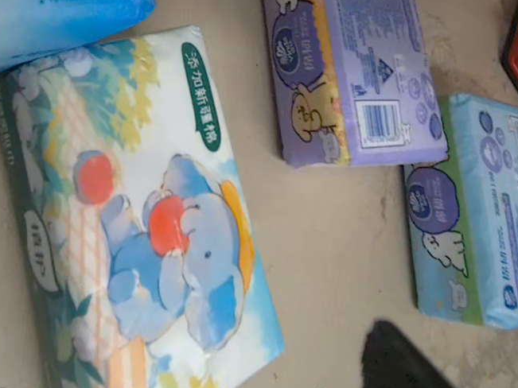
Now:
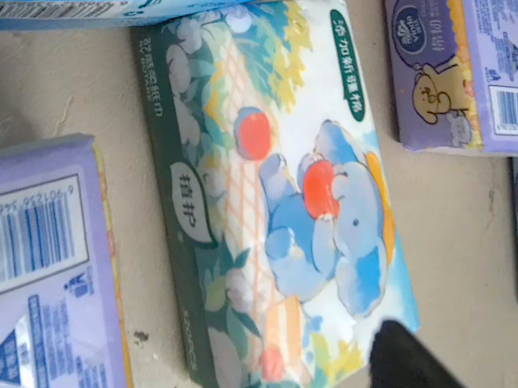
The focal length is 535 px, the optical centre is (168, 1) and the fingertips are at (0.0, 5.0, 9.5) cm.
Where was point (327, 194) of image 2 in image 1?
[175, 229]
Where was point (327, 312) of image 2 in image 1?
[176, 350]
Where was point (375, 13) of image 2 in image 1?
[258, 35]
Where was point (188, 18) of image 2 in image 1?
[27, 66]
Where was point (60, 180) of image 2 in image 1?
out of view
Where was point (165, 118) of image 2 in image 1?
[17, 166]
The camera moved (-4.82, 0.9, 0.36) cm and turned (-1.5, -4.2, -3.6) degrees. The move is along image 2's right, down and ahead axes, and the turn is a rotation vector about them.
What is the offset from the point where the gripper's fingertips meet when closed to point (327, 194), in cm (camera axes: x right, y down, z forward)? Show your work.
Same point in image 1: (175, 229)
Lens distortion: small
Corrected for the turn = (175, 229) rotated by (1.5, 4.2, 3.6) degrees = (200, 214)
Parallax in x = 200 - 327 = -127 px
Pixels from centre = 200 - 168 = 32 px
Depth = (focal length · move right - pixels from centre · move ahead) / parallax = (535 · (-4.82) - 32 · 0.36) / (-127) = (-2578.7 - 11.52) / (-127) = -2590.22 / (-127) = 20.4 cm
Right of the camera ≈ 6.1 cm
Down from the camera ≈ 6.9 cm
From the fingertips = (right, down, depth) - fingertips = (6.1, 6.9, 20.4) - (0.0, 5.0, 9.5) = (6.1, 1.9, 10.9) cm
If I closed now, would that point be between the fingertips? no
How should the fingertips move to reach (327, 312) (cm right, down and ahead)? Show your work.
Same point in image 1: (176, 350)
Lens distortion: small
Corrected for the turn = (176, 350) rotated by (1.5, 4.2, 3.6) degrees = (194, 332)
Parallax in x = 194 - 327 = -133 px
Pixels from centre = 194 - 168 = 26 px
Depth = (focal length · move right - pixels from centre · move ahead) / parallax = (535 · (-4.82) - 26 · 0.36) / (-133) = (-2578.7 - 9.36) / (-133) = -2588.06 / (-133) = 19.5 cm
Right of the camera ≈ 5.8 cm
Down from the camera ≈ 10.7 cm
From the fingertips = (right, down, depth) - fingertips = (5.8, 10.7, 19.5) - (0.0, 5.0, 9.5) = (5.8, 5.7, 10.0) cm
If I closed now, would that point be between the fingertips? no
